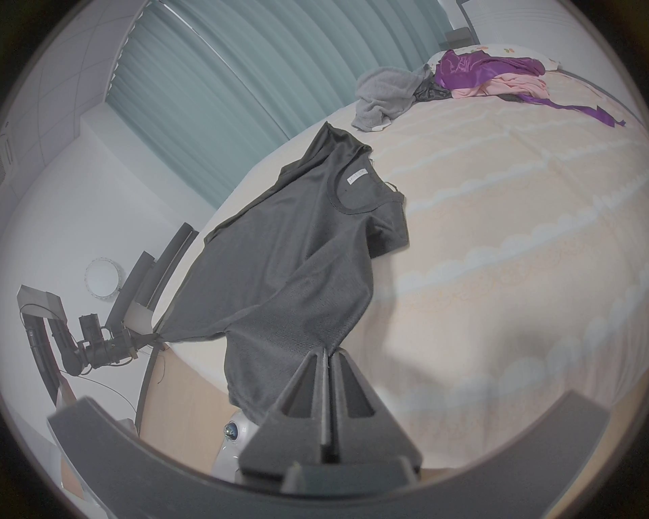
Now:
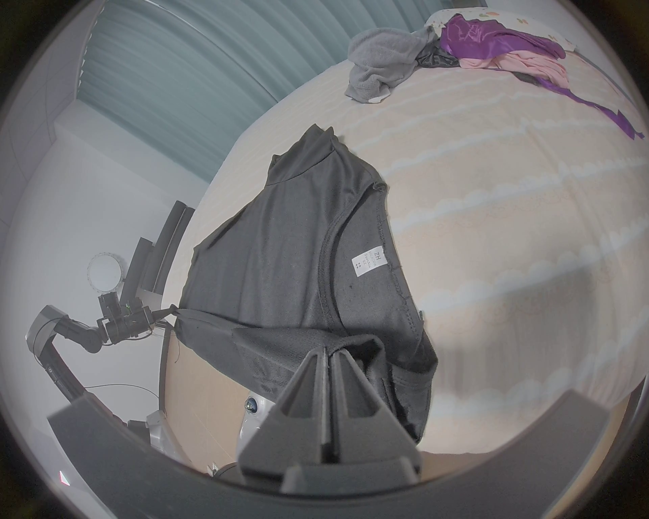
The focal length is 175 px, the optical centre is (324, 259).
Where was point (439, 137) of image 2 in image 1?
[434, 148]
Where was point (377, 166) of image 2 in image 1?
[379, 173]
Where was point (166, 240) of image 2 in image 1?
[168, 259]
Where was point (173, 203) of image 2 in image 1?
[181, 224]
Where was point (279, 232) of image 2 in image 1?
[284, 233]
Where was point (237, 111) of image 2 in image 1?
[252, 144]
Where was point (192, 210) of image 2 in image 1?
[196, 233]
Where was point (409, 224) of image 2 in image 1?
[410, 211]
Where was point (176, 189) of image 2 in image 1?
[186, 211]
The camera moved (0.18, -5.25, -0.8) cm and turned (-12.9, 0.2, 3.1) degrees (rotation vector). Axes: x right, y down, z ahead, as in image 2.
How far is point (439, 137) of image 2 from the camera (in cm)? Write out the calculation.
Match in image 1: (434, 148)
Lens distortion: too large to triangulate
Depth ≈ 15.9 cm
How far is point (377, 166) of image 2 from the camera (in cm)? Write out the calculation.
Match in image 1: (379, 173)
Lens distortion: too large to triangulate
Depth ≈ 19.7 cm
